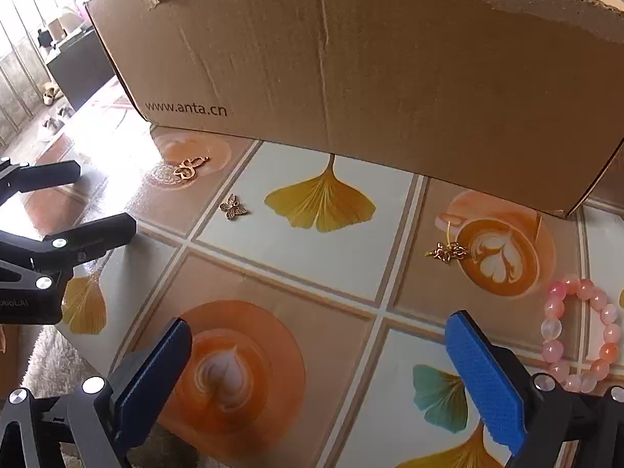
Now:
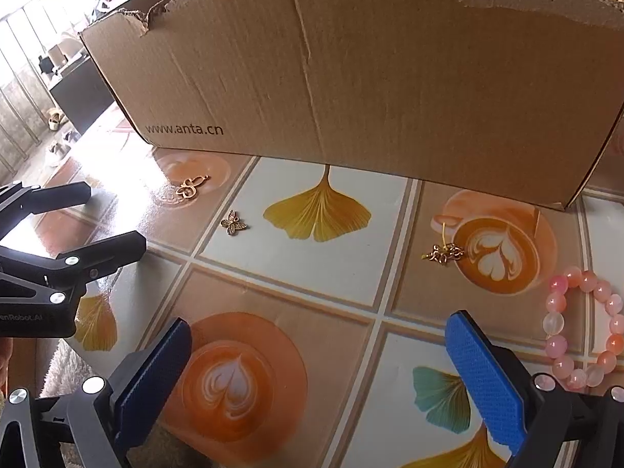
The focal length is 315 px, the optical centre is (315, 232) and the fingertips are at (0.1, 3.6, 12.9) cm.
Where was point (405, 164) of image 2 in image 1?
[412, 160]
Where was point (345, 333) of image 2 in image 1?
[346, 327]
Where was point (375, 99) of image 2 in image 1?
[390, 92]
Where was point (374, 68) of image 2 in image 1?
[394, 59]
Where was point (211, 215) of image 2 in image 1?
[209, 198]
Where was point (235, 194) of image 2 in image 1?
[236, 178]
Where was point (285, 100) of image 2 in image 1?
[297, 85]
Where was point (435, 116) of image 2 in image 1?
[450, 114]
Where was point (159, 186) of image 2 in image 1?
[155, 165]
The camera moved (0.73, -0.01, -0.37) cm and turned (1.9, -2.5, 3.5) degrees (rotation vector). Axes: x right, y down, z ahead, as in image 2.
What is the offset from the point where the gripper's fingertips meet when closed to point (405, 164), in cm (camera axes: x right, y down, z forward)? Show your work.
Match in image 1: (412, 160)
Lens distortion: small
Without the rotation = (412, 160) rotated by (-1.9, 2.5, -3.5) degrees = (422, 164)
Parallax in x = 422 − 405 = 17 px
Pixels from centre = 422 − 315 = 107 px
Depth = (focal length × move right − pixels from centre × move ahead) / parallax = (315 × 0.73 − 107 × (-0.37)) / 17 = (229.95 − (-39.59)) / 17 = 269.54 / 17 = 15.9 cm
Right of the camera ≈ 4.7 cm
Down from the camera ≈ -3.6 cm
Offset = (right, down, depth) − fingertips = (4.7, -3.6, 15.9) − (0.1, 3.6, 12.9) = (4.6, -7.2, 3.0) cm
Is that point where the fingertips would close? no
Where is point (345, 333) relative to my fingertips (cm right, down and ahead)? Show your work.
Match in image 1: (346, 327)
Lens distortion: small
Without the rotation = (346, 327) rotated by (-1.9, 2.5, -3.5) degrees = (367, 337)
Parallax in x = 367 − 345 = 22 px
Pixels from centre = 367 − 315 = 52 px
Depth = (focal length × move right − pixels from centre × move ahead) / parallax = (315 × 0.73 − 52 × (-0.37)) / 22 = (229.95 − (-19.24)) / 22 = 249.19 / 22 = 11.3 cm
Right of the camera ≈ 1.1 cm
Down from the camera ≈ 3.8 cm
Offset = (right, down, depth) − fingertips = (1.1, 3.8, 11.3) − (0.1, 3.6, 12.9) = (1.0, 0.2, -1.6) cm
Is that point where the fingertips would close? yes
